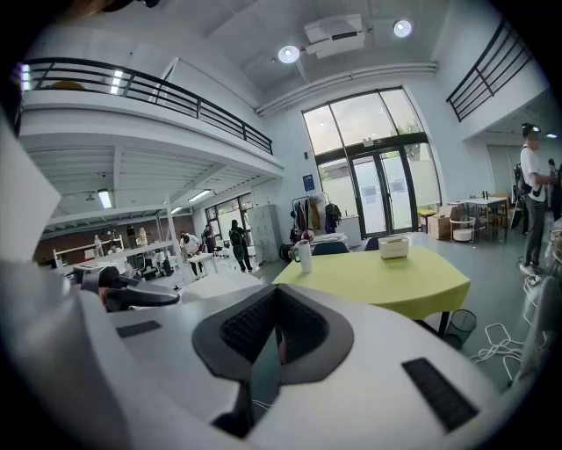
more distant of the surface at 209,164 / the surface at 187,197 ... the surface at 187,197
more distant of the surface at 223,141 / the surface at 200,192 ... the surface at 200,192
more distant of the surface at 263,278 / the surface at 323,185 ... the surface at 323,185
camera depth of the surface at 223,158 ... 2.19 m
